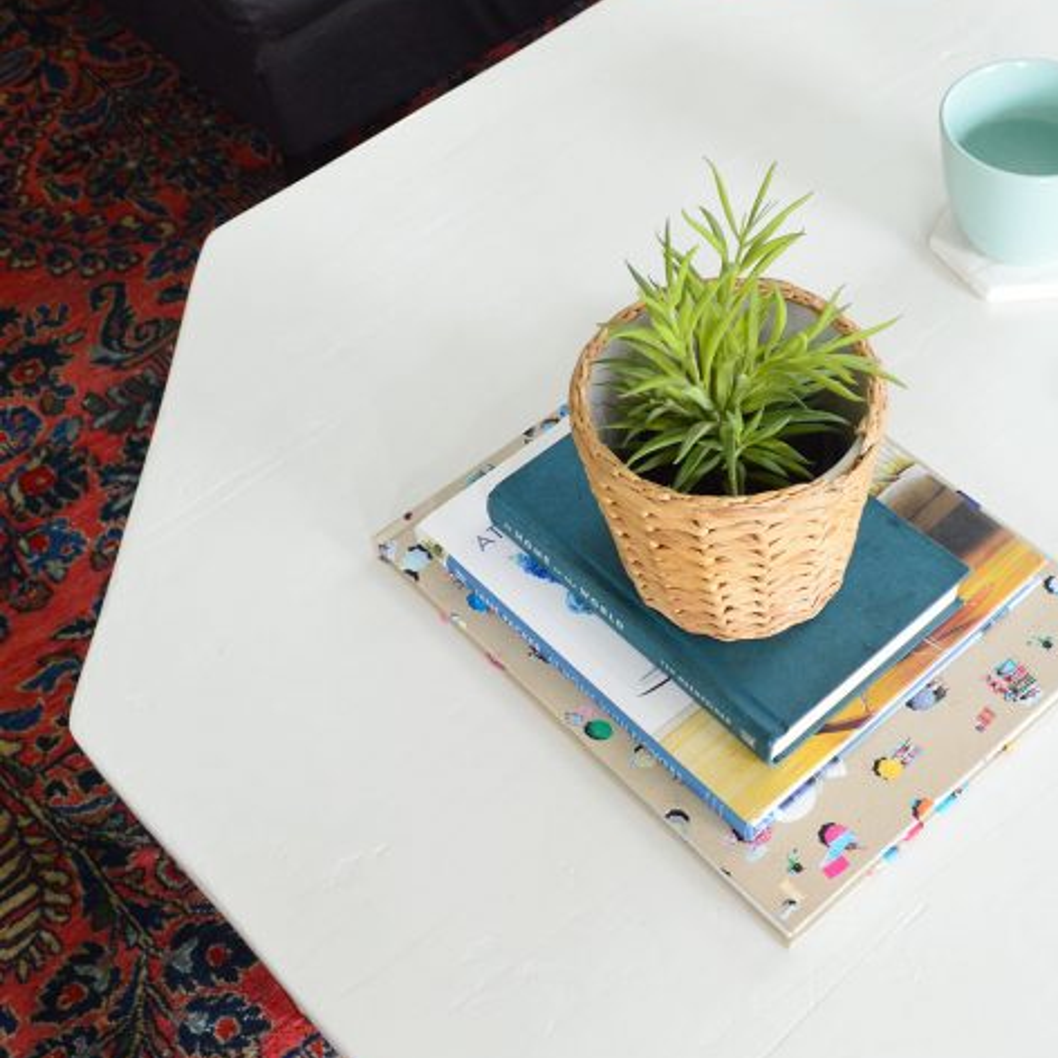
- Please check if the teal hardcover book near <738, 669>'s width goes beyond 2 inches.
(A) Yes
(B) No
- (A) Yes
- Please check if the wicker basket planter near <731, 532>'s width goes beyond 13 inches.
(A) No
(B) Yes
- (A) No
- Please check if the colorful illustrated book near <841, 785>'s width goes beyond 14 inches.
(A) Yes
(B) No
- (B) No
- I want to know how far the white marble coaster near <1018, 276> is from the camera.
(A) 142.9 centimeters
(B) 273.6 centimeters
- (A) 142.9 centimeters
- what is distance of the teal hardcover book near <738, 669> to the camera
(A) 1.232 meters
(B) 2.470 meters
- (A) 1.232 meters
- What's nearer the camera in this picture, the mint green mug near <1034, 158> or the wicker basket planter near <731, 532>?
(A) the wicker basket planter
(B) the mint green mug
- (A) the wicker basket planter
